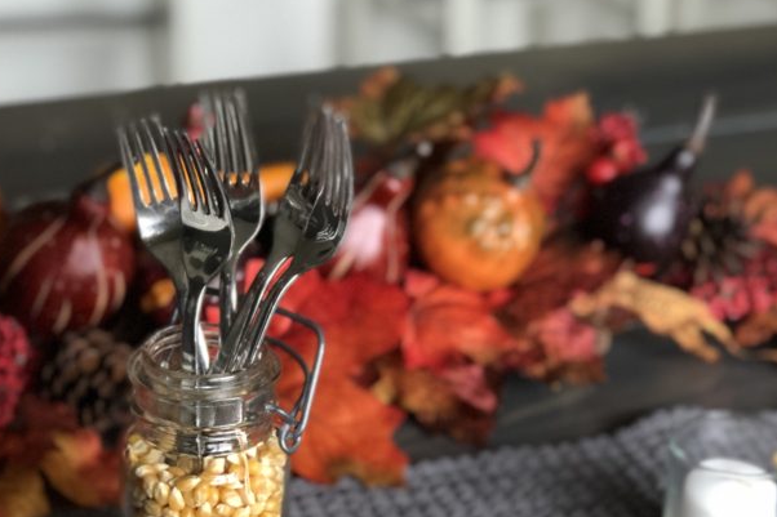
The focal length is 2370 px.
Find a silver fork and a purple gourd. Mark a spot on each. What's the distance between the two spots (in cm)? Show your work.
Silver fork: pixel (297, 232), depth: about 88.8 cm
Purple gourd: pixel (652, 201), depth: about 116.4 cm
Offset across the image: about 18.0 cm
Depth offset = 116.4 - 88.8 = 27.6 cm
Straight-line distance = sqrt(offset across the image^2 + depth offset^2) = sqrt(18.0^2 + 27.6^2) = 33.0 cm
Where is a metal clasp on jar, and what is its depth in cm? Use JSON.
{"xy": [306, 392], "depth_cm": 90.0}
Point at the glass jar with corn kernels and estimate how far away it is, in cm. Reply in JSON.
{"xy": [204, 511], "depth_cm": 90.4}
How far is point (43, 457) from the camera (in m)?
1.05
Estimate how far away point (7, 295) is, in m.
1.09
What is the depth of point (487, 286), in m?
1.15
